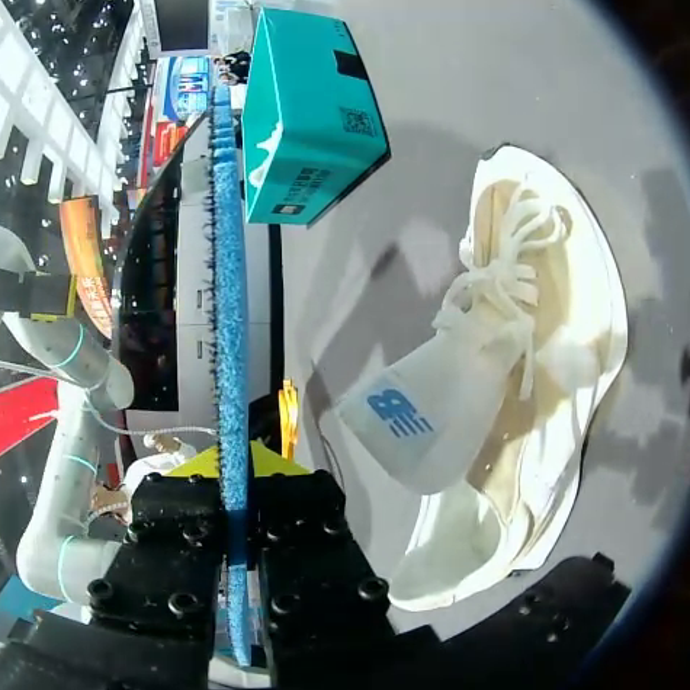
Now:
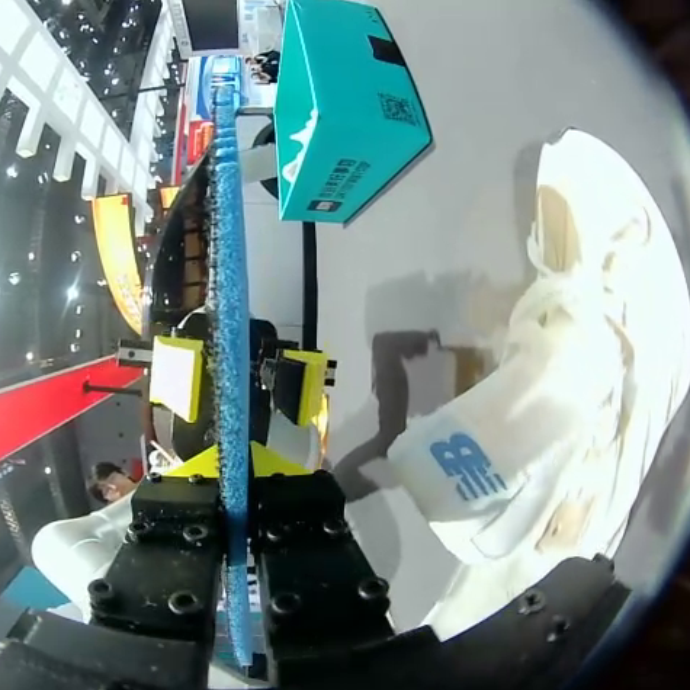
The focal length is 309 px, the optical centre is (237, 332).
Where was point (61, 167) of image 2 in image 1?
[29, 170]
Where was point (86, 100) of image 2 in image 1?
[54, 102]
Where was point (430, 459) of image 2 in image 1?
[368, 408]
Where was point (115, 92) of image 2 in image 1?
[83, 93]
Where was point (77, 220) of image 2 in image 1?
[44, 223]
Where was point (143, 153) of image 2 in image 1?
[109, 154]
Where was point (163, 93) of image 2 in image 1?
[131, 94]
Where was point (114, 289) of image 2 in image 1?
[81, 293]
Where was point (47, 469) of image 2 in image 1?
[23, 479]
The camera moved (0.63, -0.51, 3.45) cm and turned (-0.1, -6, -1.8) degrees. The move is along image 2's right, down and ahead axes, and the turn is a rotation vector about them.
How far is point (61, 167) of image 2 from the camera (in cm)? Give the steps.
In image 1: (29, 170)
Lens distortion: too large to triangulate
Estimated depth: about 492.7 cm
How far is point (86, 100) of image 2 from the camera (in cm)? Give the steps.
In image 1: (54, 102)
Lens distortion: too large to triangulate
Estimated depth: about 493.2 cm
